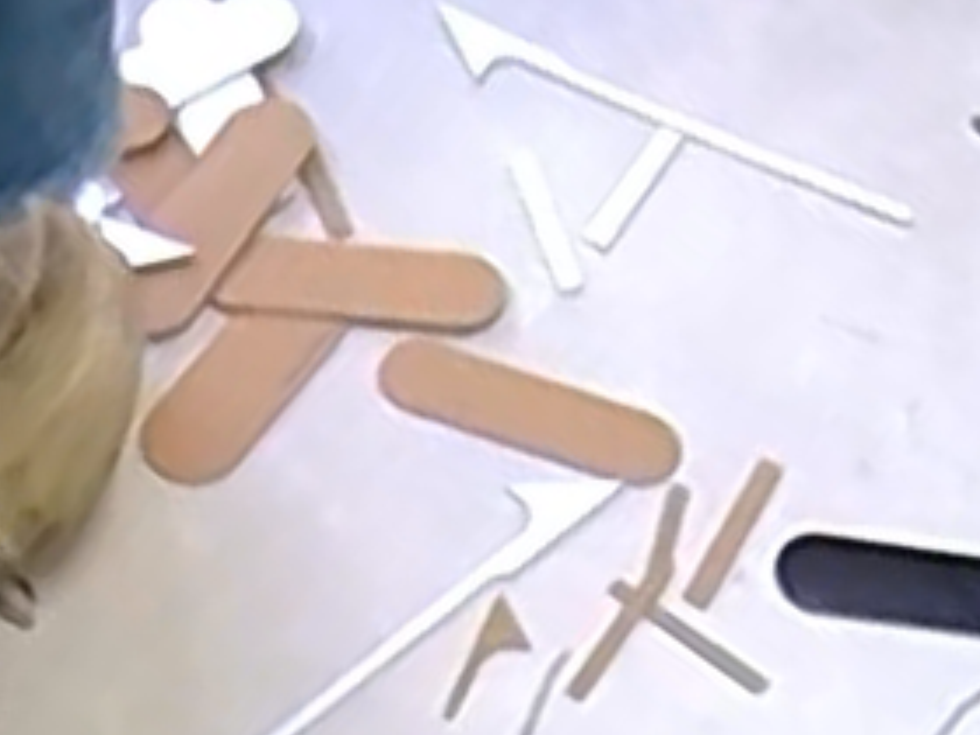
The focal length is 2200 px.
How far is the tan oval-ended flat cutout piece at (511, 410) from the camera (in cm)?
63.6
